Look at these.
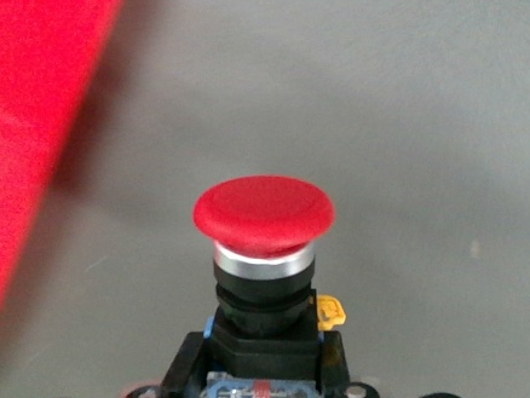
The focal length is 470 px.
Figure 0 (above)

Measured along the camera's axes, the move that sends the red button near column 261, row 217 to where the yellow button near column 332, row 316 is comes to 2.2 centimetres to the right, 3.5 centimetres down and 3.1 centimetres forward.
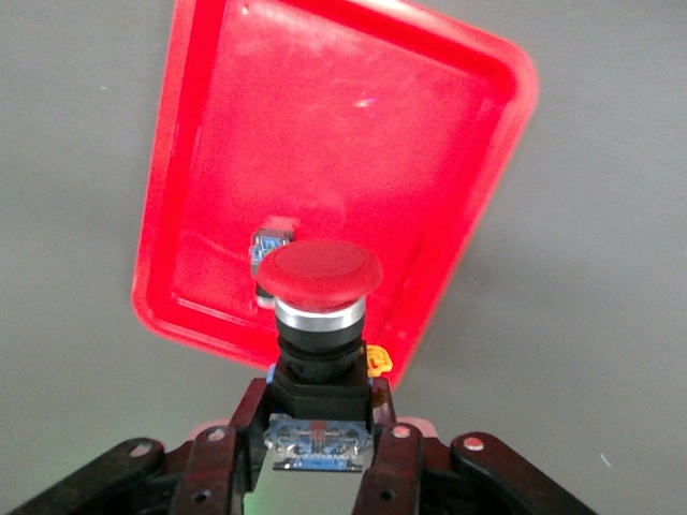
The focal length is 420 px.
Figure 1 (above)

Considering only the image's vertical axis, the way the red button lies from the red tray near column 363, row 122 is down.
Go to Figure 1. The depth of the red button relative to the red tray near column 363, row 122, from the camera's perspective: closer.
